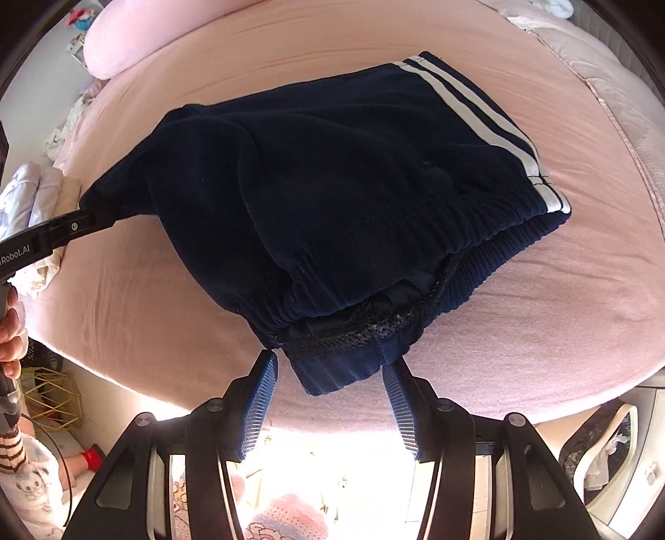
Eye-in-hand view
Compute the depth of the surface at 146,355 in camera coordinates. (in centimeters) 14.9 cm.
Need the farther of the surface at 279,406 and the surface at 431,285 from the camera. The surface at 279,406.
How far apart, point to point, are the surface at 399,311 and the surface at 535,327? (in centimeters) 9.0 cm.
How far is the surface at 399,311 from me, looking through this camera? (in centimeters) 9.7 cm.
